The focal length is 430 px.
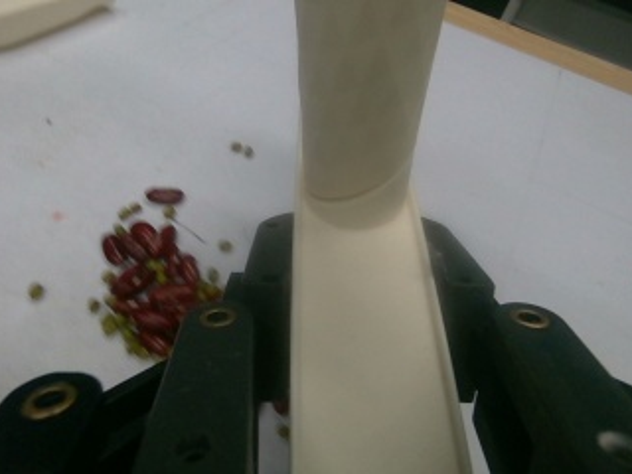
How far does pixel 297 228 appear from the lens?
0.307ft

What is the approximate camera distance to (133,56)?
0.254m

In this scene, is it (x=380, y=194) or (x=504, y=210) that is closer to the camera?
(x=380, y=194)

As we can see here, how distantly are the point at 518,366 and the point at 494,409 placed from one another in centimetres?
1.2

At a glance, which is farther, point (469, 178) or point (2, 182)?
point (469, 178)

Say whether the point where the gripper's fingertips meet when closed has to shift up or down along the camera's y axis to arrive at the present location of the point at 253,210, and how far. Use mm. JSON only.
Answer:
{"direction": "up", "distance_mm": 21}

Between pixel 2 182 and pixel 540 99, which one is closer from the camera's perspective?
pixel 2 182

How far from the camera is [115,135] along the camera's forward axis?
0.211 m

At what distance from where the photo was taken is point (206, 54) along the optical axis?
0.876 feet

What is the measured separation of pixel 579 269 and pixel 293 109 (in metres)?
0.171

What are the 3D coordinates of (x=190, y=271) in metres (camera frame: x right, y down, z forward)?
(-0.049, 0.014, 0.167)

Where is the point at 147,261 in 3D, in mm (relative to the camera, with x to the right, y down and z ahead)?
(-66, 10, 167)

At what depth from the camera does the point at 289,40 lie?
29.3cm

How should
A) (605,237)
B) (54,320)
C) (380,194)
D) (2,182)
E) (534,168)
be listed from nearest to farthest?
(380,194) < (54,320) < (2,182) < (605,237) < (534,168)

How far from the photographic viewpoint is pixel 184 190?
196 millimetres

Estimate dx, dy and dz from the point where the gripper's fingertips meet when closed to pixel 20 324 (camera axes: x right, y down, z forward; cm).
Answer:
(-11.1, 2.2, 3.4)

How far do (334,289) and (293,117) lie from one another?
177 mm

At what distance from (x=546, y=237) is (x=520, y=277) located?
1.35 inches

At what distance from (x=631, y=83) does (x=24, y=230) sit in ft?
1.502

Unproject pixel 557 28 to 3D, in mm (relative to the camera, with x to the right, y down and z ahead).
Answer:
(784, -676, 1387)

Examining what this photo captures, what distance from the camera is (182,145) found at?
21.4 cm

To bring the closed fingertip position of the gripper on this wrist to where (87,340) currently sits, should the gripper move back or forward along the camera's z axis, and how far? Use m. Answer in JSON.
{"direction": "forward", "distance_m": 0.035}

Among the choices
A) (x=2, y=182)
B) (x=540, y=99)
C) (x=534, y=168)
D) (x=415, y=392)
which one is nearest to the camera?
(x=415, y=392)

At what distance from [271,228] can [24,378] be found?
103 millimetres

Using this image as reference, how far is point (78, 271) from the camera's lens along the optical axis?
6.39 inches

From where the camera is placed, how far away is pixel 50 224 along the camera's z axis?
0.173m

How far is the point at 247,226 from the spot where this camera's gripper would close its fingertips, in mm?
87
